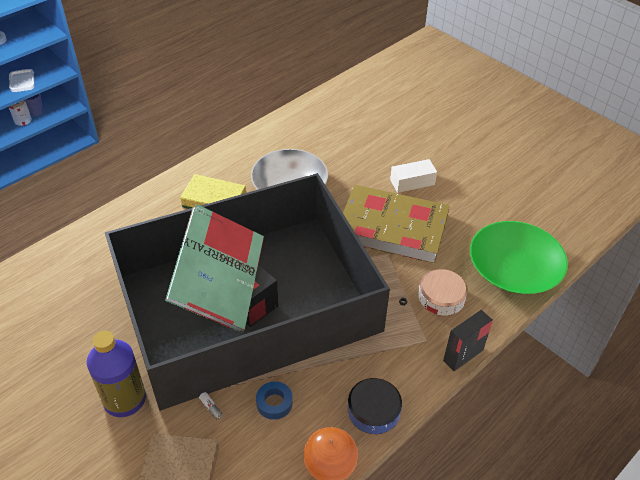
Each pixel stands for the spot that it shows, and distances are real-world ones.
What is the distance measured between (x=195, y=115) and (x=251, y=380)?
6.614 ft

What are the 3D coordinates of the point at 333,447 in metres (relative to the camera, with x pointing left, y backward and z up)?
(-0.019, -1.052, -0.298)

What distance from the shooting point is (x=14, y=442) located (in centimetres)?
113.1

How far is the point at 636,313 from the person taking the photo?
237.4 centimetres

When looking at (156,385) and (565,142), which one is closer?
(156,385)

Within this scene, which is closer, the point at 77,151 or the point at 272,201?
the point at 272,201

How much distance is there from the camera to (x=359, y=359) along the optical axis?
4.069 ft

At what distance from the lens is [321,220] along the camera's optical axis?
1.420 metres

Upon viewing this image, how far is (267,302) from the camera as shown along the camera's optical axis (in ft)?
4.166

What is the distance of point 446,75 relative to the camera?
179.7 centimetres

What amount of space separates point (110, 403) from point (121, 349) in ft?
0.346

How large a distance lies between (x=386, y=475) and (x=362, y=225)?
0.892 metres

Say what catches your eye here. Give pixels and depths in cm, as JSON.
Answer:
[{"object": "can", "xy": [374, 406], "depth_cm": 114.1}]

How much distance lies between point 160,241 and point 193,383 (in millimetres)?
296

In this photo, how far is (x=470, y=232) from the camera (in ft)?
4.732

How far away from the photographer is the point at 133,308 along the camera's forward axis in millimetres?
1300

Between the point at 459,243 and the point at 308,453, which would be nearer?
the point at 308,453

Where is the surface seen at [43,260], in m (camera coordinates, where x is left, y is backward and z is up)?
(0.521, -1.380, -0.039)
